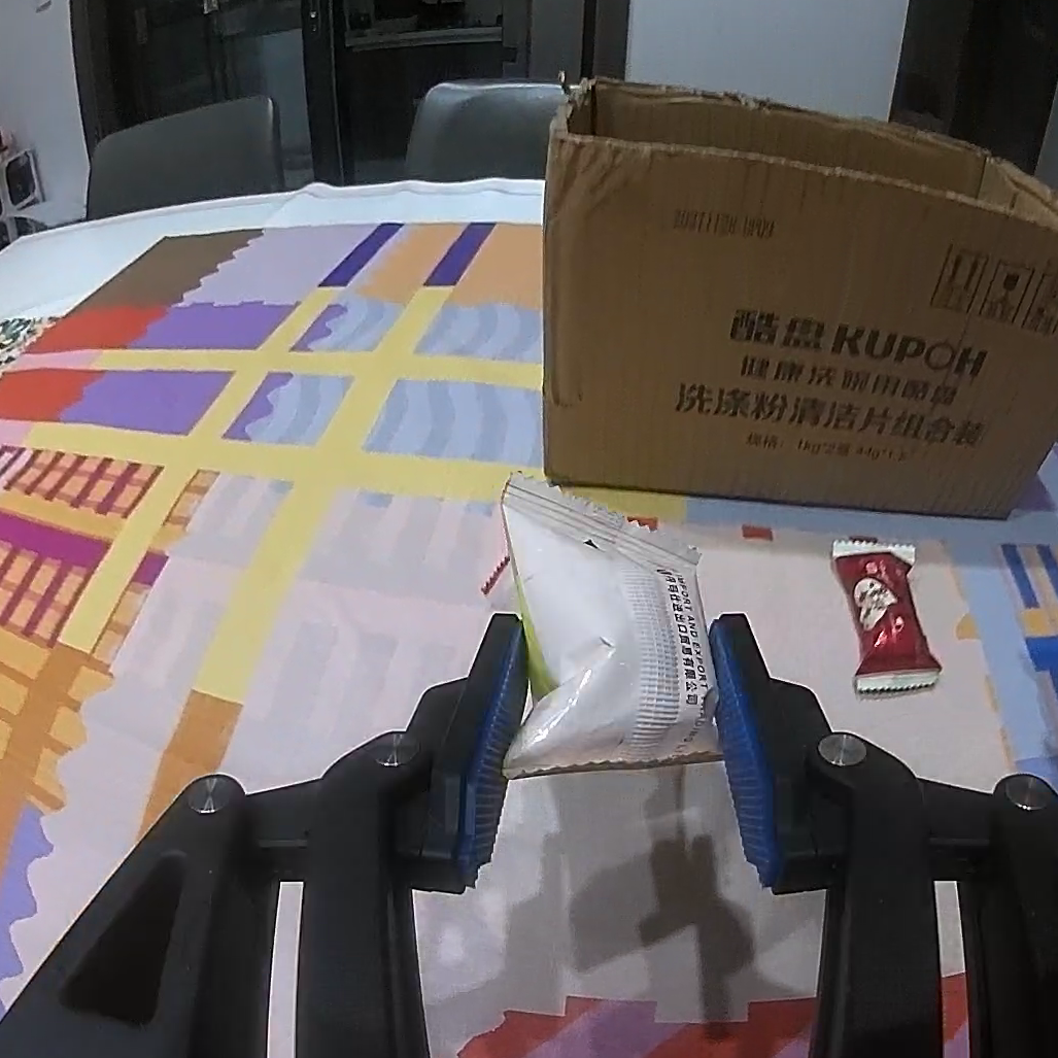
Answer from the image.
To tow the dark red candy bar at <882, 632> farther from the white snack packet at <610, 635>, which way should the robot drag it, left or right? right
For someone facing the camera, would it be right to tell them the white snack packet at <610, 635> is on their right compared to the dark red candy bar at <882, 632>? yes
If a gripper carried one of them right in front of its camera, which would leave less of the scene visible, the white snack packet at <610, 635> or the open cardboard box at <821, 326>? the open cardboard box
